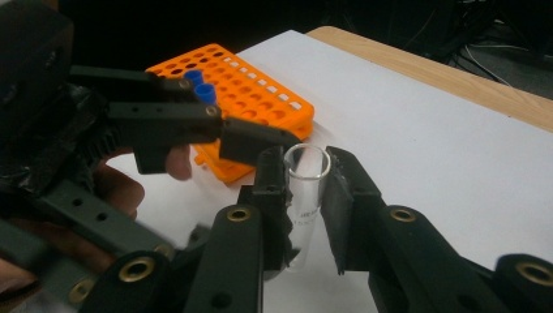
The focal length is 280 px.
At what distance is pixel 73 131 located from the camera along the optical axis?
0.378ft

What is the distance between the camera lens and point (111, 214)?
0.271 feet

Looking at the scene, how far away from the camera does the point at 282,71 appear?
1.502 feet

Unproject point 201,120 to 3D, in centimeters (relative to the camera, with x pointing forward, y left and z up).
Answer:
(12.9, 3.4, 1.6)

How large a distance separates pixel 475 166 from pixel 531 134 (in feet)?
0.275

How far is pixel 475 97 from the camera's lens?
0.390 m

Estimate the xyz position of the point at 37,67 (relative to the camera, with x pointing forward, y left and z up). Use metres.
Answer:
(0.109, 0.092, 0.034)

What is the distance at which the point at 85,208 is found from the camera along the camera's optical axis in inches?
3.49

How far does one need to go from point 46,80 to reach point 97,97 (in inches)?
0.80

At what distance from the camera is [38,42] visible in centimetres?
10.6

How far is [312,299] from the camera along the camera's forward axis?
0.710ft

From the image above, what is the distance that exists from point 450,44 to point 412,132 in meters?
1.484

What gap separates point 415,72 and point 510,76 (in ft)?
4.434

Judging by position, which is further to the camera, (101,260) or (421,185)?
(421,185)

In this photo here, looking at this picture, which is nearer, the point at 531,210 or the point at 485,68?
the point at 531,210

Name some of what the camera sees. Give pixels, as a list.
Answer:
- glass tube [303, 196]

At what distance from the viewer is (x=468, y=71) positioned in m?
1.456

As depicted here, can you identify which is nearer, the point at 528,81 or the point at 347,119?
the point at 347,119
